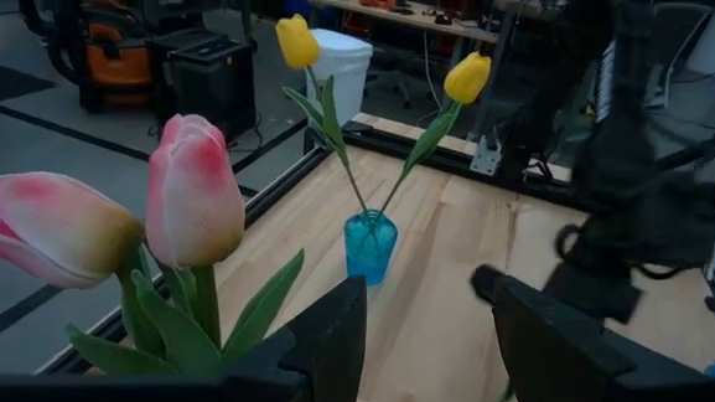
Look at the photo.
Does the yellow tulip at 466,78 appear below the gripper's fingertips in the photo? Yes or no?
No.
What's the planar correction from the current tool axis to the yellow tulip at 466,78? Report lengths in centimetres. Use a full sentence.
To center the yellow tulip at 466,78 on the tool axis, the gripper moves 4.8 cm right and 5.7 cm up.
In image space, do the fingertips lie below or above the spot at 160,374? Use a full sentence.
The fingertips appear above the spot at 160,374 in the camera image.
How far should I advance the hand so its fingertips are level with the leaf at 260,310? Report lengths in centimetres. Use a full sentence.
The approach depth from the fingertips to the leaf at 260,310 is about 6.3 cm.
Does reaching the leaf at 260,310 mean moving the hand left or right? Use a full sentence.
From the hand's current position, the leaf at 260,310 is to the left.
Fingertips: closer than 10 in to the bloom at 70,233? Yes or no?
yes
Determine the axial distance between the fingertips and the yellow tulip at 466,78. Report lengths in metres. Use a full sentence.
Along the gripper's pointing direction, the yellow tulip at 466,78 lies ahead of the fingertips by 0.280 m.
